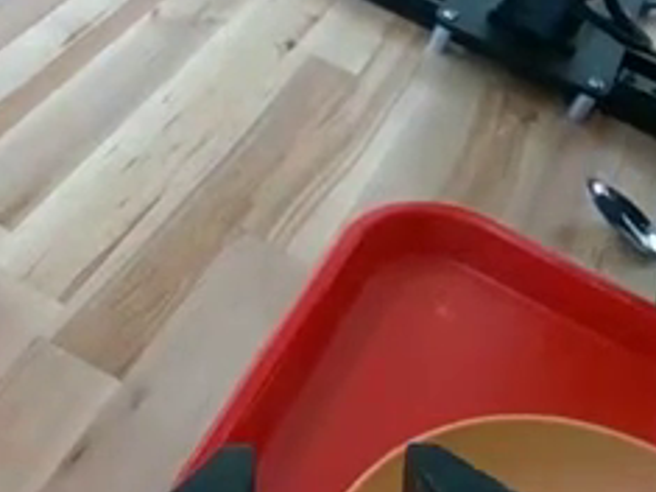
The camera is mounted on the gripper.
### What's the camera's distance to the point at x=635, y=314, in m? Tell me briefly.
The point at x=635, y=314 is at a depth of 0.494 metres.

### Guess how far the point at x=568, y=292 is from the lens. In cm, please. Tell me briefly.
The point at x=568, y=292 has a depth from the camera of 50.0 centimetres.

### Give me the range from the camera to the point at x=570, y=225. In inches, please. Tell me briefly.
From the lens, the point at x=570, y=225 is about 22.1 inches away.

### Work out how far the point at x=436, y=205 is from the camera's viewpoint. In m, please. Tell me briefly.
The point at x=436, y=205 is at a depth of 0.504 metres.

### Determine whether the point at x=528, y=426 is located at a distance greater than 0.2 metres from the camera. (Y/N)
Y

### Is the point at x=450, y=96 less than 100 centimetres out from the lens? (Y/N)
Y

